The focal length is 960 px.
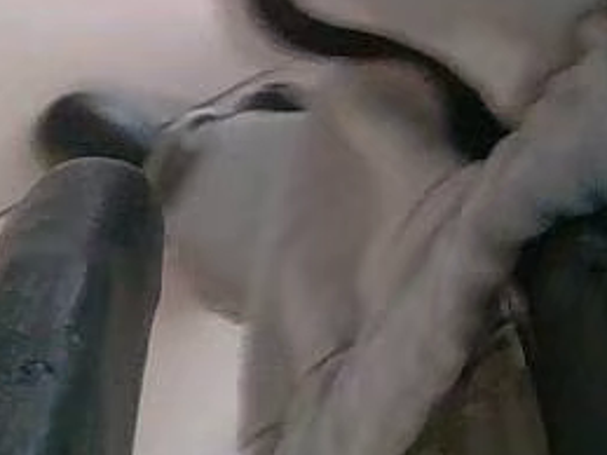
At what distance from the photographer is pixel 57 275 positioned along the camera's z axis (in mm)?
73

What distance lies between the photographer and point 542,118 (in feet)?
0.284

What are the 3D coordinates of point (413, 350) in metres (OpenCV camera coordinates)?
(0.010, 0.012, 0.094)

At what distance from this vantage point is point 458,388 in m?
0.099

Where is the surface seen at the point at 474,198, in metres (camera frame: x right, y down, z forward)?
(0.016, -0.003, 0.090)

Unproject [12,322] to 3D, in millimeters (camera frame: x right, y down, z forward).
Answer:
(-21, 7, 68)

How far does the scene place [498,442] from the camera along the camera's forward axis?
10.0cm

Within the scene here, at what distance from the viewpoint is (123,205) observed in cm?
9.0

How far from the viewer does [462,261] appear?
0.288ft

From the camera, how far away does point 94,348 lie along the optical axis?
2.71 inches

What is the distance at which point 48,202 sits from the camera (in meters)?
0.088

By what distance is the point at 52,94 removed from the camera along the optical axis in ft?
2.038
